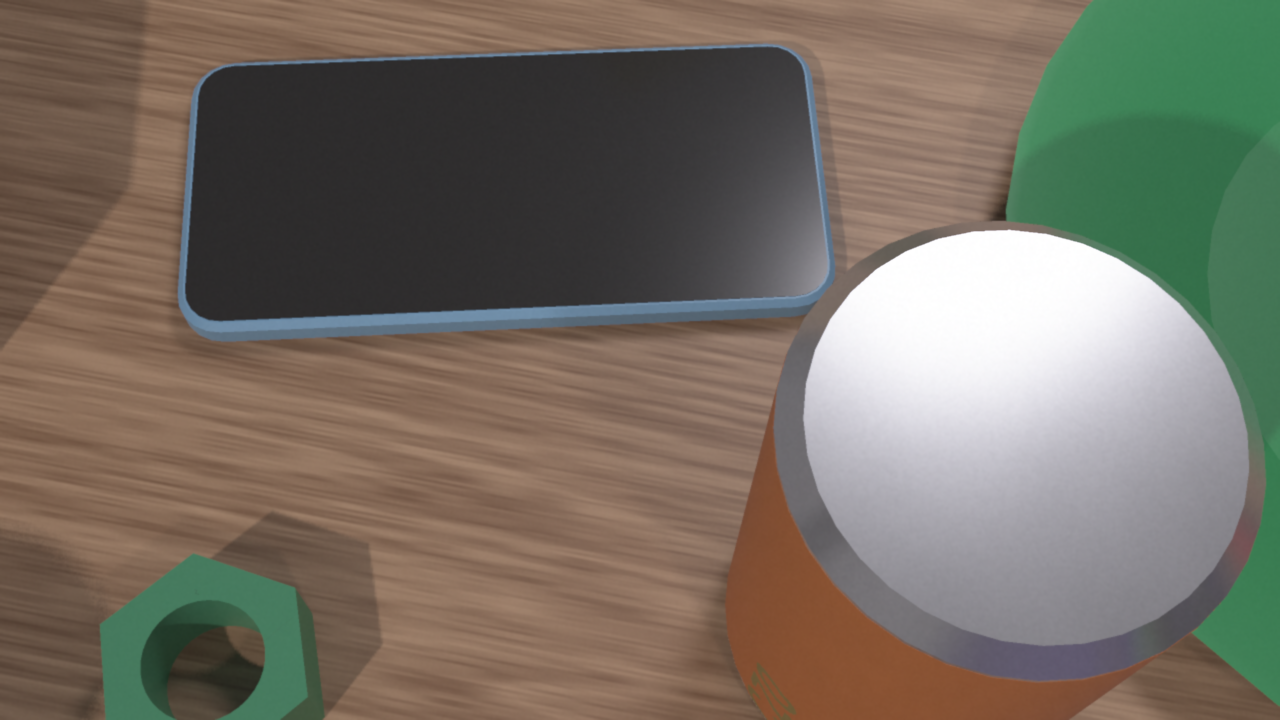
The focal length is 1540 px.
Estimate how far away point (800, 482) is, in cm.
22.6
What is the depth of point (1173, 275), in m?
0.36
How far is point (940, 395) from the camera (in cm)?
23.0
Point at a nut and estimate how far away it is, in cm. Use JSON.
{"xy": [197, 611], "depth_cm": 31.2}
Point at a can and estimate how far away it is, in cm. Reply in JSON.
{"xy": [990, 484], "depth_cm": 22.4}
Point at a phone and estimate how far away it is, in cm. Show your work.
Position in the image: (503, 192)
Edge pixels: (184, 204), (823, 176)
Apparent size = √((823 − 184)² + (204 − 176)²) = 640 px
Actual size ≈ 14.9 cm
Depth = focal length × actual size / apparent size = 1540 × 14.9 / 640 = 35.9 cm
